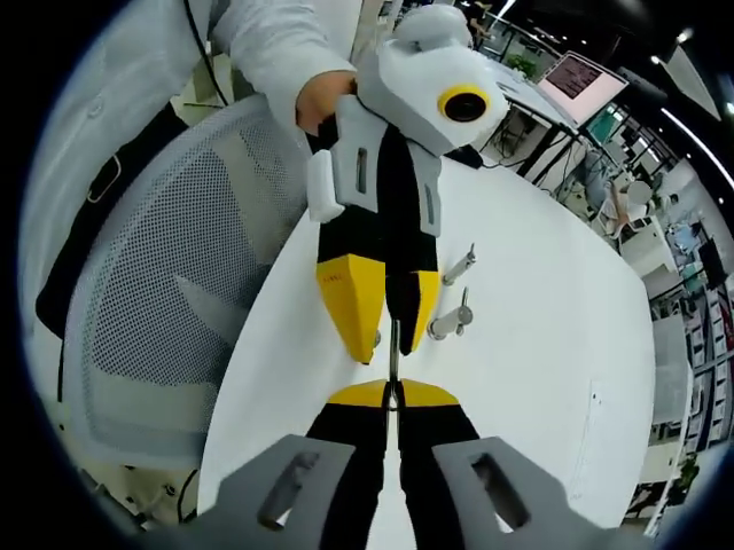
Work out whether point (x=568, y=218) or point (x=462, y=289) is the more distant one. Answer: point (x=568, y=218)
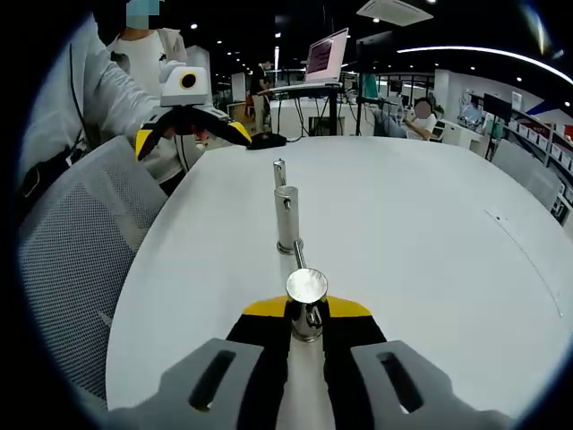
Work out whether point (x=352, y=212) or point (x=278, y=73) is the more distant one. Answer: point (x=278, y=73)
